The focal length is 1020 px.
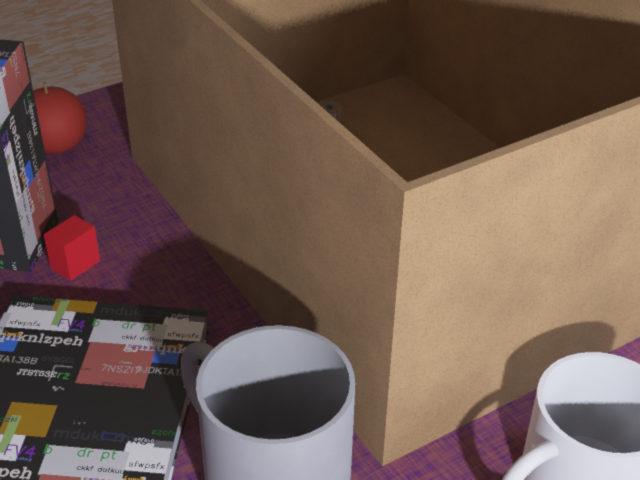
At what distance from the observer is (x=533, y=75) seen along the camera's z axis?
2.807ft

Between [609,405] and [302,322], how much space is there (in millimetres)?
207

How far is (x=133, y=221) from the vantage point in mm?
845

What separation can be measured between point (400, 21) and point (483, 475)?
49.7 centimetres

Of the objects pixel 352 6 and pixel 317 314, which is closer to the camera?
pixel 317 314

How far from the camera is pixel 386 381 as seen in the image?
606 millimetres

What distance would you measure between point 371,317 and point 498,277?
0.080m

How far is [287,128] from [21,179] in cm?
25.2

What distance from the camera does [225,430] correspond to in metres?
0.547

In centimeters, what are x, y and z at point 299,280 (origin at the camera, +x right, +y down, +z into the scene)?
(-1.4, 2.7, 67.1)

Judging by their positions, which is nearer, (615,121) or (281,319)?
(615,121)

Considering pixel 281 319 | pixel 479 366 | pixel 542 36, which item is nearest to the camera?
pixel 479 366

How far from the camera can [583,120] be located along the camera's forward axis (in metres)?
0.567

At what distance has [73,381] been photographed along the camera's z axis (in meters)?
0.682

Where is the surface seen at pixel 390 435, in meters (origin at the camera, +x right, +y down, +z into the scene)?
(0.044, 0.123, 0.638)

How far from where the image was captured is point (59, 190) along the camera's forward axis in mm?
877

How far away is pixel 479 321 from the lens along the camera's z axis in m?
0.619
